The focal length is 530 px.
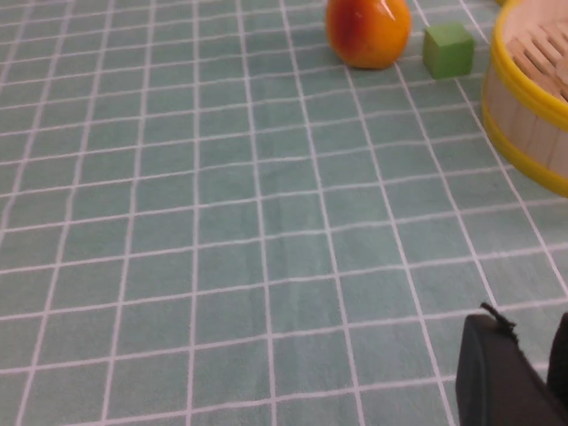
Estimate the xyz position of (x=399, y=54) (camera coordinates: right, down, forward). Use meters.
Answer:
(0.108, -0.148, 0.495)

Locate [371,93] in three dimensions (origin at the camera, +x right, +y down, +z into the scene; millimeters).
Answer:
(79, -107, 478)

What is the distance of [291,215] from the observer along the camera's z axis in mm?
395

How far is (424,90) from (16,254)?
0.356m

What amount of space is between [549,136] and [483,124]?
3.02 inches

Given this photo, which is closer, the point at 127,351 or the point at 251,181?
the point at 127,351

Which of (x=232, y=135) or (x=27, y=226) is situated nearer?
(x=27, y=226)

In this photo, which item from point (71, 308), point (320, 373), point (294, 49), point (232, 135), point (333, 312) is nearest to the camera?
point (320, 373)

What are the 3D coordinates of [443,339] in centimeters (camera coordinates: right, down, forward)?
(9.5, 7.6, 31.4)

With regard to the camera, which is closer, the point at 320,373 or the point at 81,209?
the point at 320,373

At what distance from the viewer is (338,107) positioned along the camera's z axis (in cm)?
47.1

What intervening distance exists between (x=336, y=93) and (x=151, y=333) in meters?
0.267

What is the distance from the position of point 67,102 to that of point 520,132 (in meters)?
0.404

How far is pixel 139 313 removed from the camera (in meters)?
0.355

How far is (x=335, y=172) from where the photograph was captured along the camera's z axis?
41.9 cm

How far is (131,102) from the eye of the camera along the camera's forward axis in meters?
0.512

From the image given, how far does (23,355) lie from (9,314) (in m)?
0.037

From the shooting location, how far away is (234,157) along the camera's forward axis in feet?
1.457

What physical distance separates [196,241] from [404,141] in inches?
7.28

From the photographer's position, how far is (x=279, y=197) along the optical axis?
1.341ft

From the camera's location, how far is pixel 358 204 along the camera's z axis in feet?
1.293

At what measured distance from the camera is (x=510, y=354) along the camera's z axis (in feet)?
0.309

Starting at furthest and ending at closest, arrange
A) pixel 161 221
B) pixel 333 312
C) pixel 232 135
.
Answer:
1. pixel 232 135
2. pixel 161 221
3. pixel 333 312
